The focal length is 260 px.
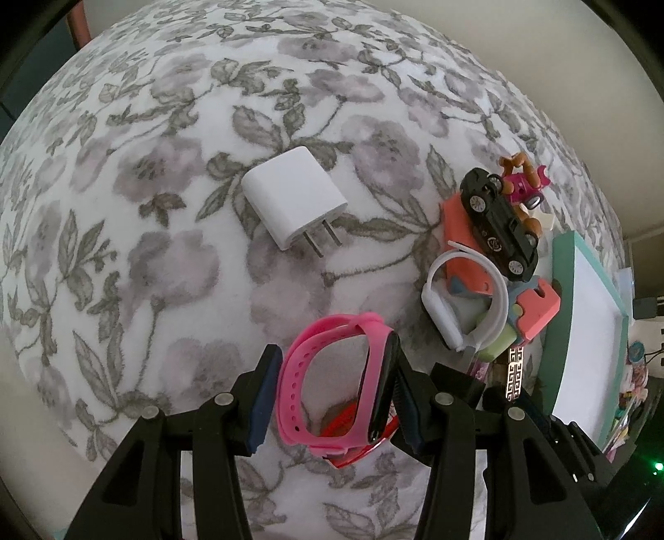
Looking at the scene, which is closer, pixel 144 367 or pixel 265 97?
pixel 144 367

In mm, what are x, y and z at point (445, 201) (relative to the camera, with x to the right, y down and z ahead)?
(81, -59, 161)

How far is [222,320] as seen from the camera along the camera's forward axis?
12.8 cm

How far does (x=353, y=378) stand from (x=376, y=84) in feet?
0.79

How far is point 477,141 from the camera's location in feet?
0.62

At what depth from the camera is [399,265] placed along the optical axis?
15.2 cm

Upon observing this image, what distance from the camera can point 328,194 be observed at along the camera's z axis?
12.3cm

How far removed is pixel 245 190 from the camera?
0.12m

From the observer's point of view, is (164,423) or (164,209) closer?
(164,423)

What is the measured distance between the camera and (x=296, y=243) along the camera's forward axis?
142 millimetres

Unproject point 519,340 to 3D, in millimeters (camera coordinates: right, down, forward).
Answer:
(126, 37, 133)

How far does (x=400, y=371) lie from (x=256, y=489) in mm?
116

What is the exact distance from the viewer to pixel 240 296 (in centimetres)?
13.2

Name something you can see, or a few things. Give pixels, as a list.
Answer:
- pink band (332,374)

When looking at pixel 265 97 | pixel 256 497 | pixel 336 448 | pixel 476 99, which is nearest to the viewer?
pixel 336 448

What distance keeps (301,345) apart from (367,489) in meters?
0.12

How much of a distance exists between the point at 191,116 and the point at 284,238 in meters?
0.14

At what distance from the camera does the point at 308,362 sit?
0.11 metres
